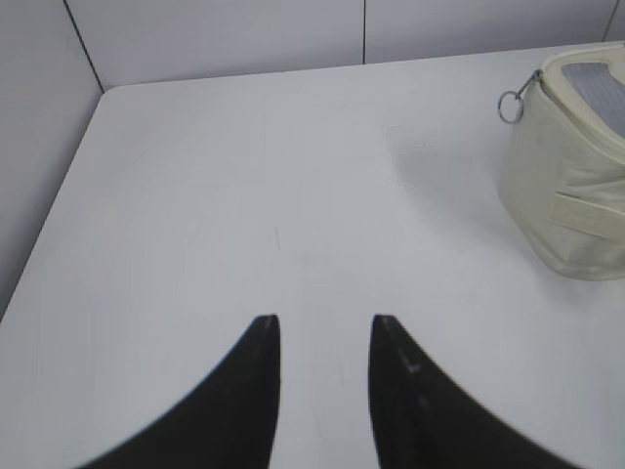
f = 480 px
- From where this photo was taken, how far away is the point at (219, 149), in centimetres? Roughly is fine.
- The camera is 59 centimetres from the point at (219, 149).
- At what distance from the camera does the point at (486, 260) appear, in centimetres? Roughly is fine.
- The camera is 45 centimetres from the point at (486, 260).
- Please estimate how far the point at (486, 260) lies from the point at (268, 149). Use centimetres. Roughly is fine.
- Around 28 centimetres, point to point.
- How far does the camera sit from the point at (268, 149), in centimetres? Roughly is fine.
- Maybe 58 centimetres.
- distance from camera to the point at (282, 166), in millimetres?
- 557 millimetres.
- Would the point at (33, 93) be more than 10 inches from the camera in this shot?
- Yes.
